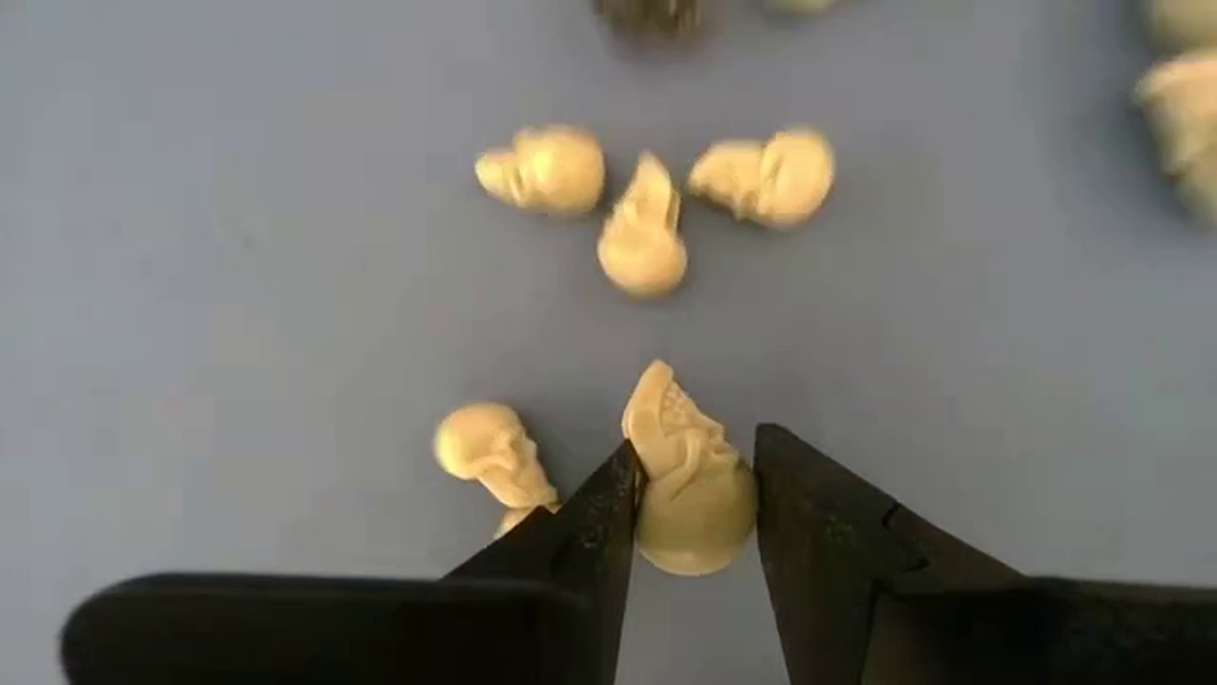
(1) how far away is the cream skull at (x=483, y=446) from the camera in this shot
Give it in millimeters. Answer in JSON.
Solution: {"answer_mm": 113}
